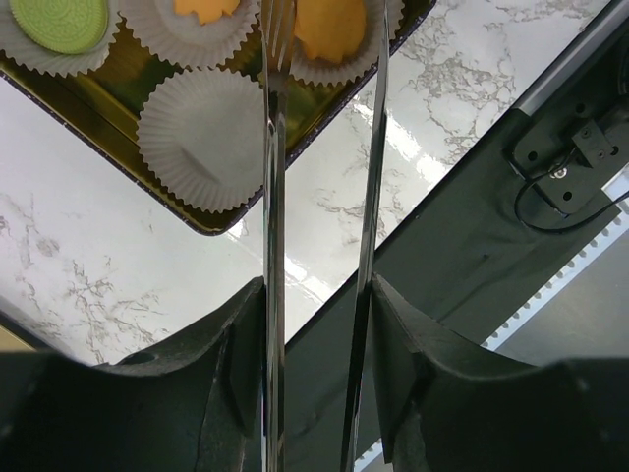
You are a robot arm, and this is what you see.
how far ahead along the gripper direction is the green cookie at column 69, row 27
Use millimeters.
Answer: 130 mm
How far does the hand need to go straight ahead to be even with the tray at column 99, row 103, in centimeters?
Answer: 10.9 cm
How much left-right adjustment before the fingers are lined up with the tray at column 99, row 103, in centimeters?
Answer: Left 11.9 cm
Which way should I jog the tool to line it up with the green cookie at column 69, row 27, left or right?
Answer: Left
